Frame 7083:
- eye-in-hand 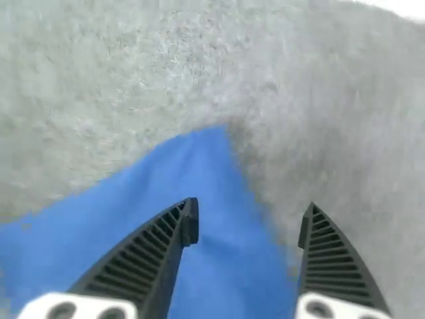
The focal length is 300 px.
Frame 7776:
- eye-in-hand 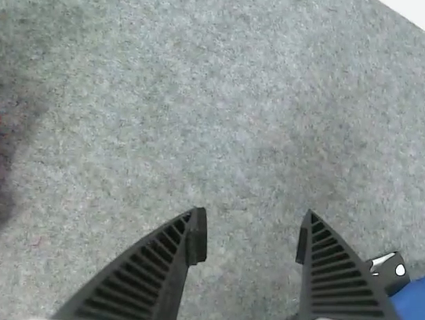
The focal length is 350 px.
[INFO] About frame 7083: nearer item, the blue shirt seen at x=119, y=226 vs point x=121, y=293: point x=121, y=293
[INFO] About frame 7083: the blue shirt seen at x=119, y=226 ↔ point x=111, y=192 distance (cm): 2.5
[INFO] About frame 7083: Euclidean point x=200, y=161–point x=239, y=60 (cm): 8.7
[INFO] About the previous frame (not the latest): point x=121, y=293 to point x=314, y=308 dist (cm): 5.0
